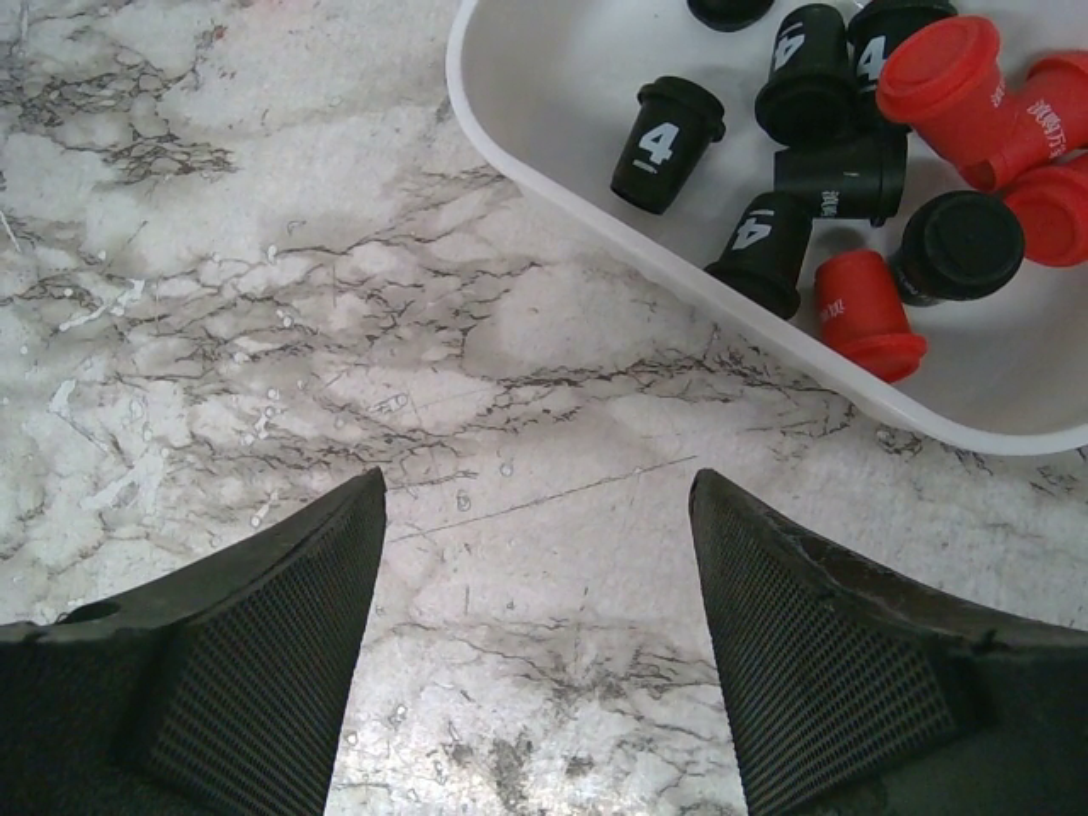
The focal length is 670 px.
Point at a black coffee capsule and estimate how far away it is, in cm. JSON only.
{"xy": [682, 118], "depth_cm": 24.3}
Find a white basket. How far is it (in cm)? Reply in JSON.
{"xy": [546, 75], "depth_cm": 27.6}
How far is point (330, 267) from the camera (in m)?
0.29
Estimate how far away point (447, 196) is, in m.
0.29
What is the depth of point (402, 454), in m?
0.28
